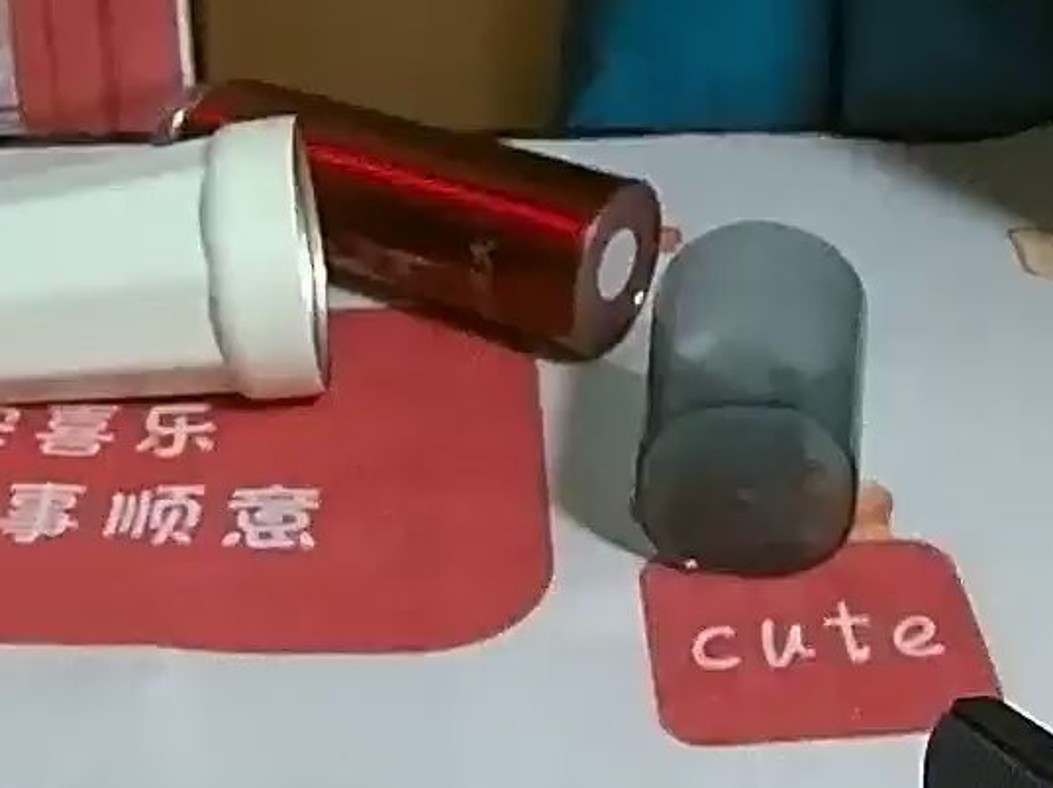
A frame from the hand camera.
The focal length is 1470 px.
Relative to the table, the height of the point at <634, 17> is 2.0 inches.
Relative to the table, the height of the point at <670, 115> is 0.0 inches.
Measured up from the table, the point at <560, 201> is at 2.2 inches.
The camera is 10.9 inches above the table.
